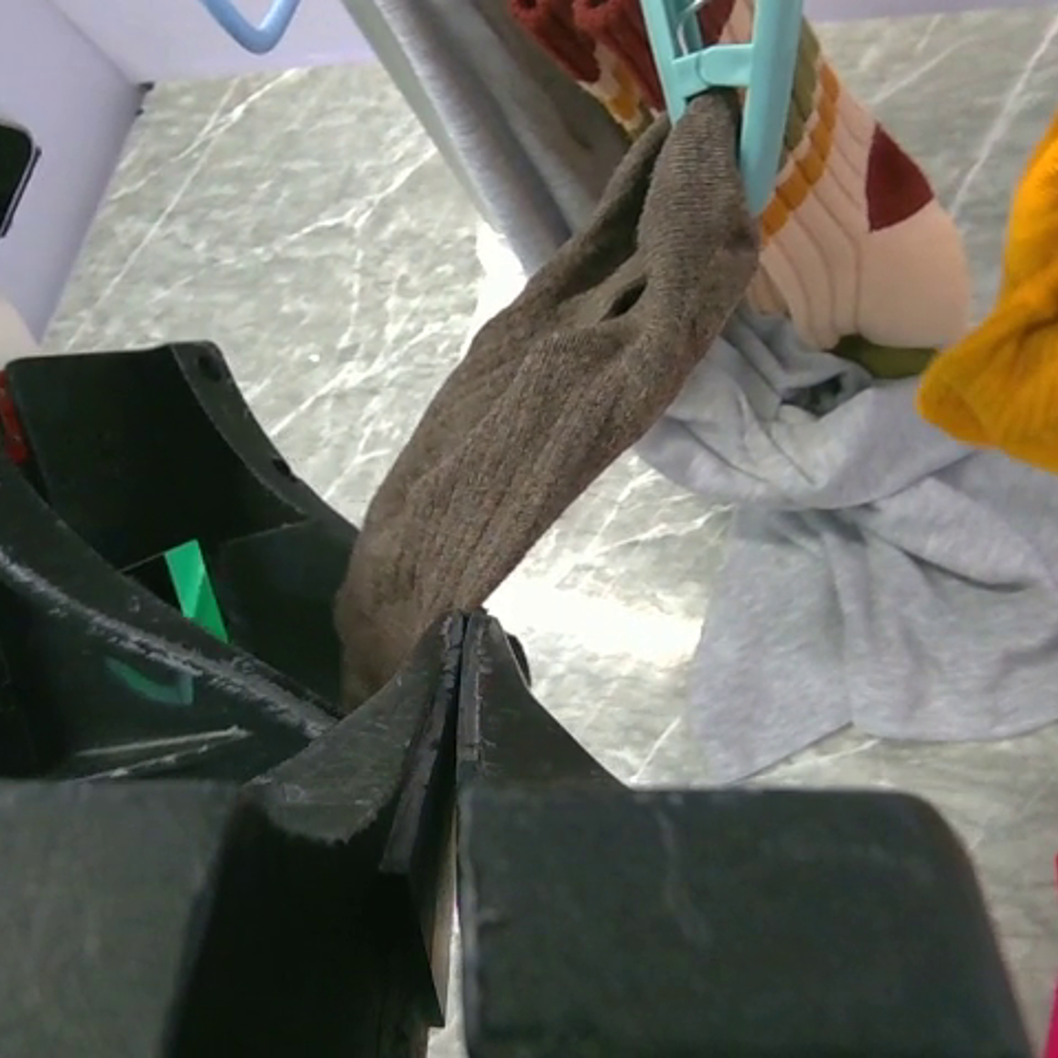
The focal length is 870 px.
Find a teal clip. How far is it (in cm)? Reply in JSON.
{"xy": [693, 67], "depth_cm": 15.0}
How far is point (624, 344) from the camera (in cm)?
15.2
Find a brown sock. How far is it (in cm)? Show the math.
Pixel: (576, 369)
Edge pixels: (344, 646), (737, 171)
Apparent size = sqrt((737 - 344)^2 + (646 - 171)^2) = 617 px
True size: about 11.6 cm
Distance from the camera = focal length * true size / apparent size = 870 * 11.6 / 617 = 16.4 cm
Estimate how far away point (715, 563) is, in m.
0.488
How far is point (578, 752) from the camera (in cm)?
8.7
